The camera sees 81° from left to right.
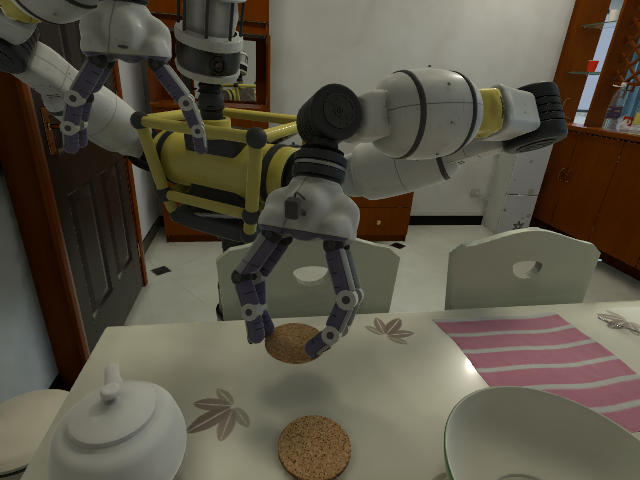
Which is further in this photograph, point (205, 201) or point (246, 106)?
point (246, 106)

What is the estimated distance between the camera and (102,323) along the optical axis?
1.640 m

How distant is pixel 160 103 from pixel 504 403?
2587mm

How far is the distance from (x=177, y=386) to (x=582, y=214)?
10.697 ft

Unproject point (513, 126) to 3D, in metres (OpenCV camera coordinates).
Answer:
(0.348, -0.204, 0.677)

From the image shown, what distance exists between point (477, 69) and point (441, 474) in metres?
3.285

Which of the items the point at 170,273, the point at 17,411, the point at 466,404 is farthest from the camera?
the point at 170,273

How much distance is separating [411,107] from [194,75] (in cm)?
66.2

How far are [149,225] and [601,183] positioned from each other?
131.94 inches

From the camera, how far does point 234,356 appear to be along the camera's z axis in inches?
26.43

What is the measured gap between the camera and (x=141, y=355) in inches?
25.96

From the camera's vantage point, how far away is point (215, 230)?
46.30 inches

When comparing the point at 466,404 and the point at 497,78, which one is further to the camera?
the point at 497,78

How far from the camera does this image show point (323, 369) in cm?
65.5

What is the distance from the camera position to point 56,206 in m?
1.238

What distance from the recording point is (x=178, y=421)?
43.7cm

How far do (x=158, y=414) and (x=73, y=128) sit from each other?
0.548 metres

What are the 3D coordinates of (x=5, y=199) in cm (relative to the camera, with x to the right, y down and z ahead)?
(-97.7, -12.6, 117.0)

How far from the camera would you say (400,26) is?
9.331 feet

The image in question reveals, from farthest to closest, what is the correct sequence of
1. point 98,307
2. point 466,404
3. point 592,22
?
1. point 592,22
2. point 98,307
3. point 466,404

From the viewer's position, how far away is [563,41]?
121.98 inches

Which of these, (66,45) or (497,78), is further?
(497,78)

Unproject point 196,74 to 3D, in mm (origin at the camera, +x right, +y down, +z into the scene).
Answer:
(-321, -430, 979)
